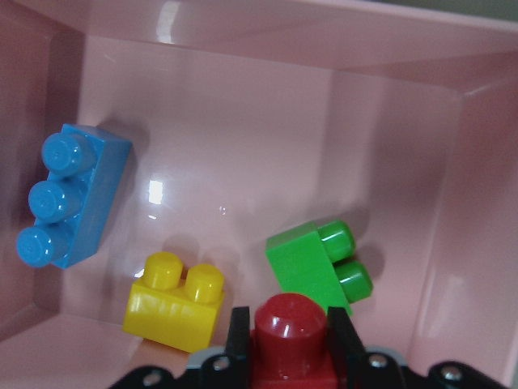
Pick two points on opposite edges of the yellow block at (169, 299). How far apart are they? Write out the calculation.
Actual span ≈ 6.4 cm
Edges: (131, 288), (218, 314)
Span in the image = √((218 − 131)² + (314 − 288)²) = 91 px
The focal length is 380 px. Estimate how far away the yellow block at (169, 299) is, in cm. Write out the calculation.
Depth = focal length × actual span ÷ span in the image = 380 × 6.4 ÷ 91 = 26.7 cm
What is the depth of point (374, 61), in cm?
23.1
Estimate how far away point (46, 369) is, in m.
0.248
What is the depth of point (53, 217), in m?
0.235
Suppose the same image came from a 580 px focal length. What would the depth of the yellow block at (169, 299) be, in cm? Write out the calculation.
Depth = focal length × actual span ÷ span in the image = 580 × 6.4 ÷ 91 = 40.8 cm
